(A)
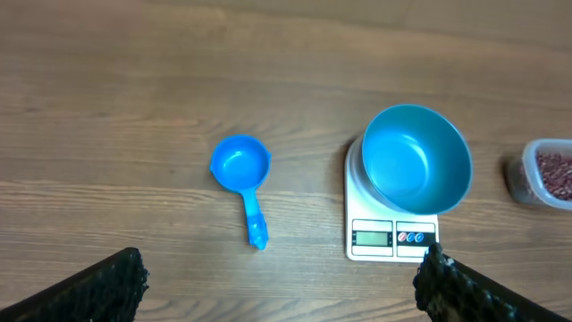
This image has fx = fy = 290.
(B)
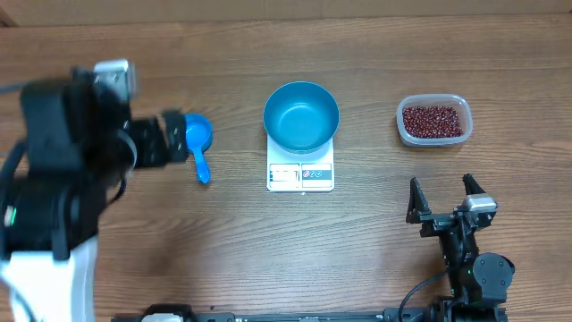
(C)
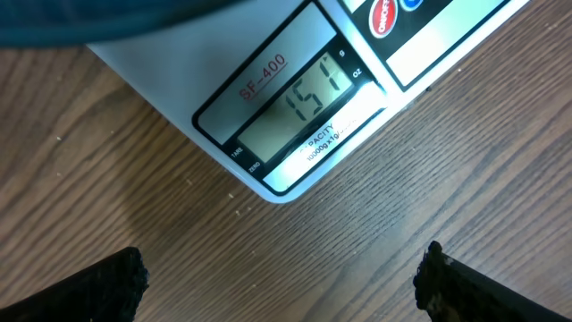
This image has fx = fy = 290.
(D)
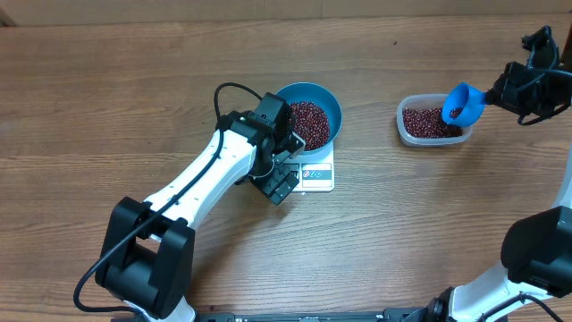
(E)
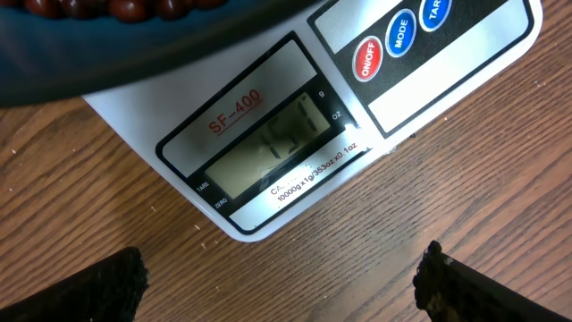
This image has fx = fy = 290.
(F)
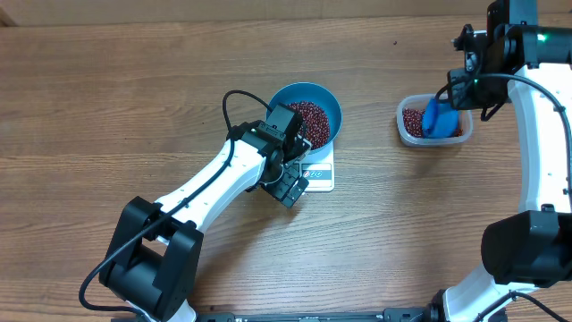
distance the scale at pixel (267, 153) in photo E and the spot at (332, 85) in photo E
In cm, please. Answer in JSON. {"estimate_cm": 3.6}
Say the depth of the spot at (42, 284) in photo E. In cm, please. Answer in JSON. {"estimate_cm": 15.1}
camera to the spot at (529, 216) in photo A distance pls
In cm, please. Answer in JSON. {"estimate_cm": 52.6}
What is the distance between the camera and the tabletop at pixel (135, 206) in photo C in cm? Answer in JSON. {"estimate_cm": 15.4}
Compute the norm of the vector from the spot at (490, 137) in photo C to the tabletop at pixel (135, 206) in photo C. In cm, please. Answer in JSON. {"estimate_cm": 19.1}
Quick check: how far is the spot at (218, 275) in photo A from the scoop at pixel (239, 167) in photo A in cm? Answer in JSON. {"estimate_cm": 16.7}
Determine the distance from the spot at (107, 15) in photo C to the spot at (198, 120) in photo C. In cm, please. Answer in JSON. {"estimate_cm": 4.9}
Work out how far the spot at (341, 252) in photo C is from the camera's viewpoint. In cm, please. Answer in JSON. {"estimate_cm": 17.2}
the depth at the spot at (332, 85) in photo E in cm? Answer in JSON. {"estimate_cm": 10.9}
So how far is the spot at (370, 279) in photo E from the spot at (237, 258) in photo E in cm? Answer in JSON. {"estimate_cm": 7.3}
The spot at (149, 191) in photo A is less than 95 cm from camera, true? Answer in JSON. {"estimate": true}
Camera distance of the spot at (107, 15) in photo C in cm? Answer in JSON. {"estimate_cm": 10.4}
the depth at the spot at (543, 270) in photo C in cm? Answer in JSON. {"estimate_cm": 18.4}
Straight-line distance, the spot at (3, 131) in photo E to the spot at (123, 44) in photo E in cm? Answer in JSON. {"estimate_cm": 8.1}
